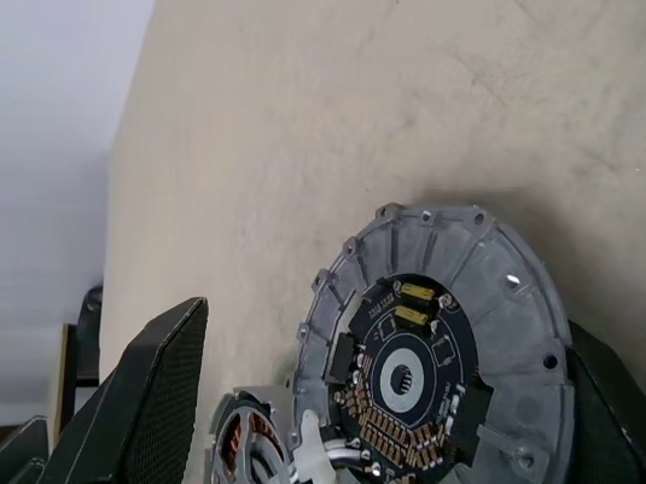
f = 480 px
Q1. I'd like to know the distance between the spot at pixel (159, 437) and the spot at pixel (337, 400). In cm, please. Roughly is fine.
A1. 6 cm

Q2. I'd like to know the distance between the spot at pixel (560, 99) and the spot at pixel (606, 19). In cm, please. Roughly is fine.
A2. 2 cm

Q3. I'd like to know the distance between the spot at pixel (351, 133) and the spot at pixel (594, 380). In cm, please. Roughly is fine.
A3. 13 cm

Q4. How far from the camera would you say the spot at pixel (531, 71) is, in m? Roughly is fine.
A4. 0.12 m

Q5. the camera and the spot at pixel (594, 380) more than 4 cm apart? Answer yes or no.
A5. yes

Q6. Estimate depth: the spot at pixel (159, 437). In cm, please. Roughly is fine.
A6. 7 cm

